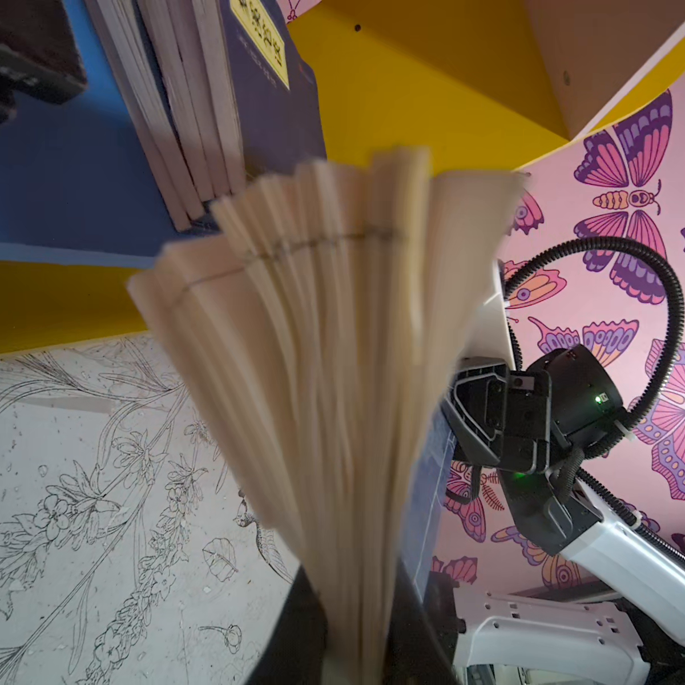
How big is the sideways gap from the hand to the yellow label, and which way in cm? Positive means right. -5.0
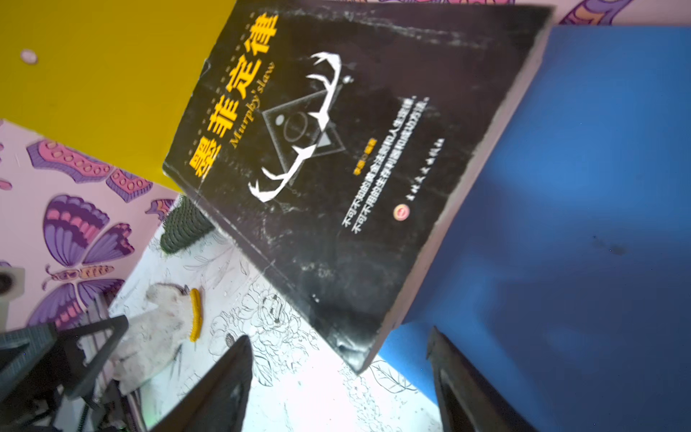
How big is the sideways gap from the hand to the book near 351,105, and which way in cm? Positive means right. +0.8
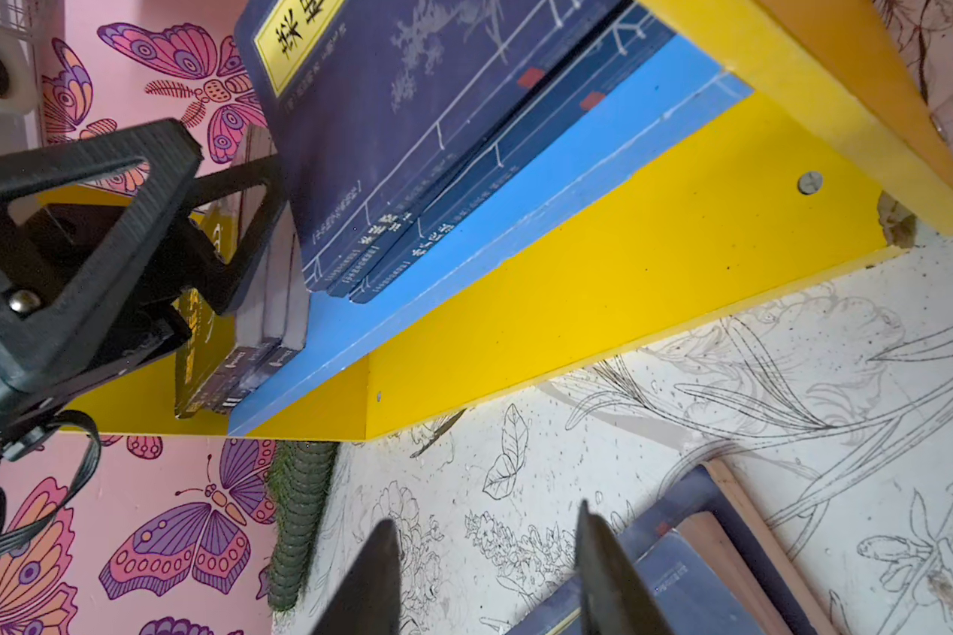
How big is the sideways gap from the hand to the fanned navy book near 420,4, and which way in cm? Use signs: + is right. -1.8
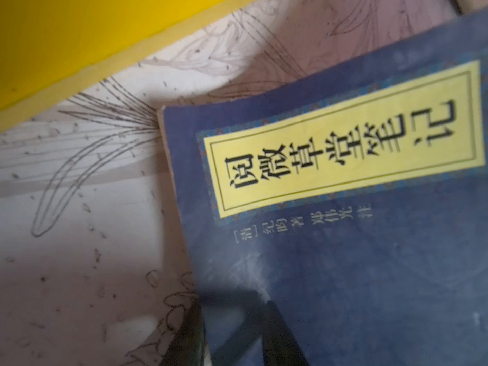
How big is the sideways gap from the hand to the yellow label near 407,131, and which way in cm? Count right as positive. +5.5
